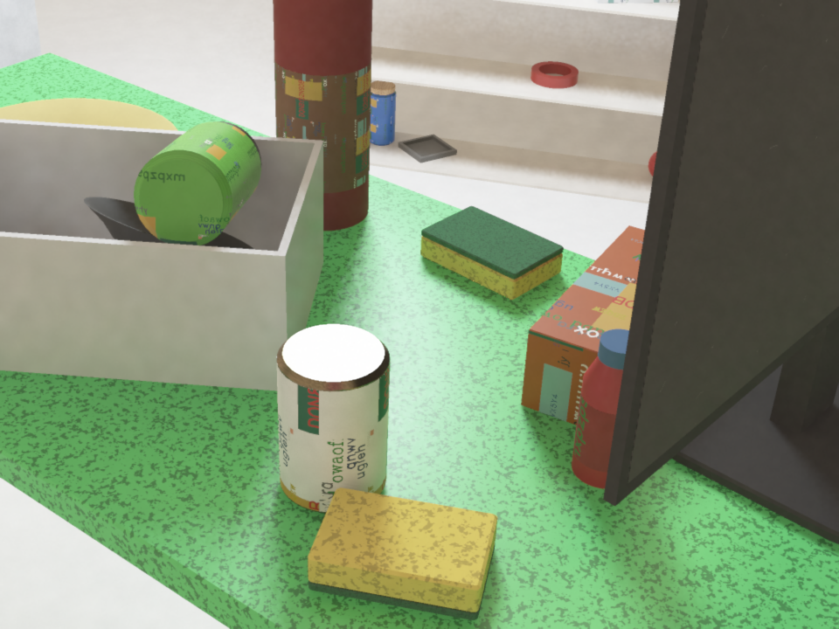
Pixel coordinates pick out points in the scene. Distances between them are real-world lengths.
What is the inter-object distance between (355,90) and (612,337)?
0.396 meters

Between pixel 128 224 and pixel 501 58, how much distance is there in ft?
8.947

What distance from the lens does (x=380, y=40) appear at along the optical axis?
3728mm

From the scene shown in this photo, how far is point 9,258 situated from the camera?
3.004ft

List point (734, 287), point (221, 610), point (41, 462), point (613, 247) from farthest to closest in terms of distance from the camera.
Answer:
1. point (613, 247)
2. point (41, 462)
3. point (221, 610)
4. point (734, 287)

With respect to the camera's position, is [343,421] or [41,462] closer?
[343,421]

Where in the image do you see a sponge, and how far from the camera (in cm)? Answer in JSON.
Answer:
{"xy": [404, 553], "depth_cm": 77.6}

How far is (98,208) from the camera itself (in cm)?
101.1

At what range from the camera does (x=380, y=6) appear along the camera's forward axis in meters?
3.988

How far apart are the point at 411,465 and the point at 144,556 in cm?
19.5

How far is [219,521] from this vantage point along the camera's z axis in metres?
0.835

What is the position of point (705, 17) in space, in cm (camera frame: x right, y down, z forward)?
(12.3, -12.8, 53.7)

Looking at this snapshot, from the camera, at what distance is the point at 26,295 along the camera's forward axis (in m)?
0.932

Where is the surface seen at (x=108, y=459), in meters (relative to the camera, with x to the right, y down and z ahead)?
(-0.220, 0.102, 0.886)

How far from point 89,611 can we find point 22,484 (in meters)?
0.938

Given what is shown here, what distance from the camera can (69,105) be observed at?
136.0cm

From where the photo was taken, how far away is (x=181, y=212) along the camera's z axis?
924 millimetres

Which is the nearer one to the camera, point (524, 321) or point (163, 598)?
point (524, 321)
